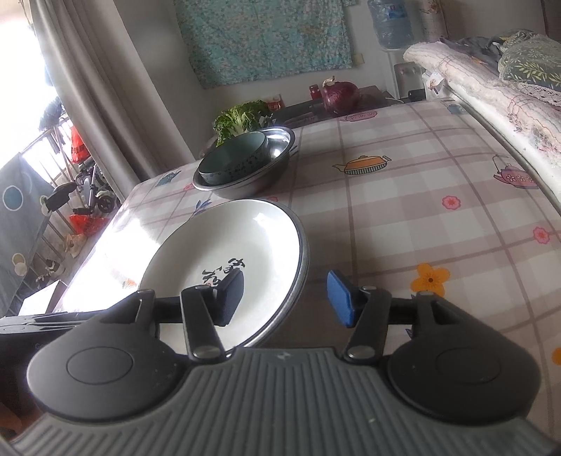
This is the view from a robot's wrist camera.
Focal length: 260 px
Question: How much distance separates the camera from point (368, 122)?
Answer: 42.4 cm

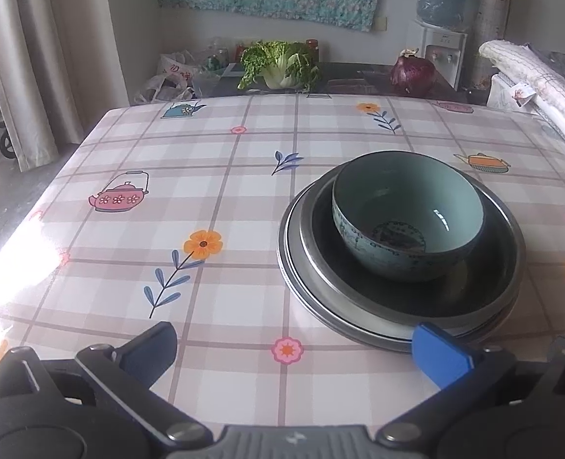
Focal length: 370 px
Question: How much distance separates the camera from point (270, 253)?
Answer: 30.7 cm

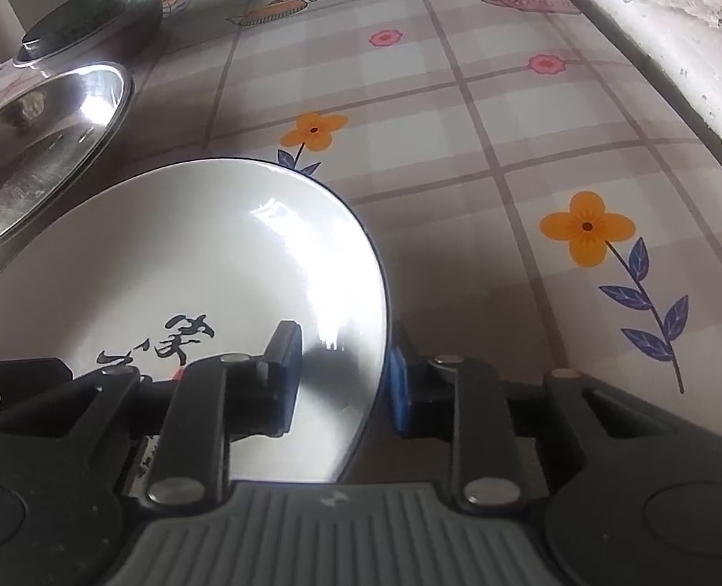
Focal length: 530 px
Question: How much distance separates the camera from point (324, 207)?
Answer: 16.1 cm

